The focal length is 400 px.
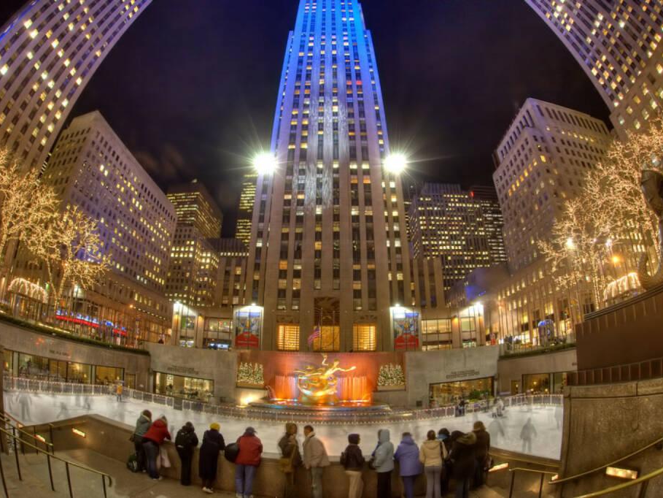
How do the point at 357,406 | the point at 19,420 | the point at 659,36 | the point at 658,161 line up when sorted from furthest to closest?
the point at 659,36 > the point at 357,406 > the point at 19,420 > the point at 658,161

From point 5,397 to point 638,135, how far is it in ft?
282

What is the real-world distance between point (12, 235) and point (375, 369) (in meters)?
48.4

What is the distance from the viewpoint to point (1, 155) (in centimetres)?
4692

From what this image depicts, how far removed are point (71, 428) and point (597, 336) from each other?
1612cm

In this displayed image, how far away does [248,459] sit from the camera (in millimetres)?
8867

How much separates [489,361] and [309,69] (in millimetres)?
62730

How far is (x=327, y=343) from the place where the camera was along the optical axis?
55350 millimetres

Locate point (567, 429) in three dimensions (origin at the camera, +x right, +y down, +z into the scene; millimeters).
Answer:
(5803, 4437, 9986)

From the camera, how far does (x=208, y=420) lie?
1982 centimetres

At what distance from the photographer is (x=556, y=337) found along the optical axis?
173 ft

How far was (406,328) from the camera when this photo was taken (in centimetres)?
5074

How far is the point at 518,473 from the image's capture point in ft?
34.3

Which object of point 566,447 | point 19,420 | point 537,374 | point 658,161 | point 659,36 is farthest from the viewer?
point 659,36

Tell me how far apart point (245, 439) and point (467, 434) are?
196 inches

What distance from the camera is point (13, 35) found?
198 feet

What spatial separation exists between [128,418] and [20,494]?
13468mm

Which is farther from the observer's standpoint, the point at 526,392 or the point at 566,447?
the point at 526,392

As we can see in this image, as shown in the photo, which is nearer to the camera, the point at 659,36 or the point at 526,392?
the point at 526,392

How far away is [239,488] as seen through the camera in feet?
29.2

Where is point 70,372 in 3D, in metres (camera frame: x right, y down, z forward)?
(-23.62, 11.16, 35.61)

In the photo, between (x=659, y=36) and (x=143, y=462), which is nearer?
(x=143, y=462)

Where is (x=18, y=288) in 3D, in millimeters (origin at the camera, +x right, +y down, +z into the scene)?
(-34707, 4386, 43535)
